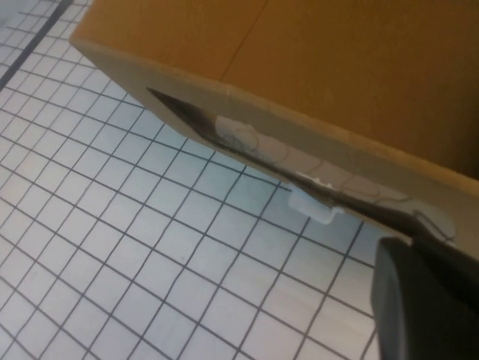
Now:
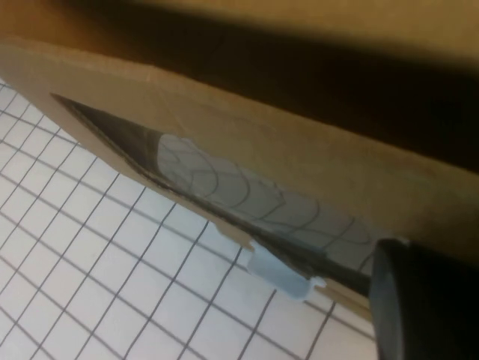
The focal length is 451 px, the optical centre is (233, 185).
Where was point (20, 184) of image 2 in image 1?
[102, 93]
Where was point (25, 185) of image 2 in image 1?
[107, 93]
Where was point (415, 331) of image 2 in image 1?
on the gripper
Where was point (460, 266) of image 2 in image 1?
on the gripper
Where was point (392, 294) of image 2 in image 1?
on the gripper
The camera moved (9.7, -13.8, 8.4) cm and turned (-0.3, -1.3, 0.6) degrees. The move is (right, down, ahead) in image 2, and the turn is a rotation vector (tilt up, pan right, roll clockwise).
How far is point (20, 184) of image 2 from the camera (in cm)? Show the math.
Same point in image 1: (102, 93)
Lens distortion: small
Corrected for the turn = (102, 93) rotated by (0.3, 1.3, -0.6) degrees = (112, 92)
Disparity in x = 112 - 20 = 92 px
Pixels from centre = 112 - 233 = -121 px
Depth = (focal length * move right - pixels from centre * move ahead) / disparity = (451 * 9.7 - (-121) * 8.4) / 92 = (4374.7 - (-1016.4)) / 92 = 5391.1 / 92 = 58.6 cm
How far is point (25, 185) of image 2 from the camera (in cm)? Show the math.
Same point in image 1: (107, 93)
Lens distortion: small
Corrected for the turn = (107, 93) rotated by (0.3, 1.3, -0.6) degrees = (117, 92)
Disparity in y = 92 - 185 = -93 px
Pixels from centre = 92 - 185 = -93 px
Depth = (focal length * move down - pixels from centre * move ahead) / disparity = (451 * (-13.8) - (-93) * 8.4) / (-93) = (-6223.8 - (-781.2)) / (-93) = -5442.6 / (-93) = 58.5 cm
